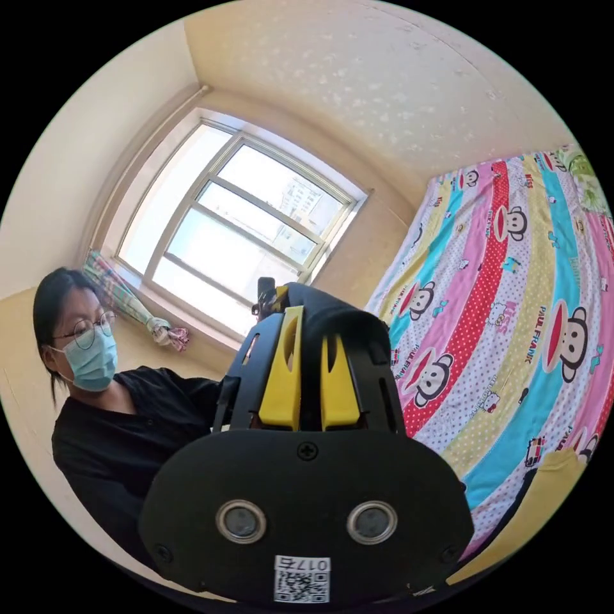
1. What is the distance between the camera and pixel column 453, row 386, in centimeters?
Estimated at 36.9 centimeters.
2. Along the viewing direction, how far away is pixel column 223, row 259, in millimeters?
1351 millimeters, roughly.
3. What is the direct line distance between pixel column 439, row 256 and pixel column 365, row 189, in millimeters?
Roughly 898 millimeters.
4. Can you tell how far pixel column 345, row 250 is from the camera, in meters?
1.274 meters or so.
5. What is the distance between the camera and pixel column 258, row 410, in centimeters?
Roughly 6.2 centimeters.
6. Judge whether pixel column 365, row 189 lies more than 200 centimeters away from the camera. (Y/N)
N
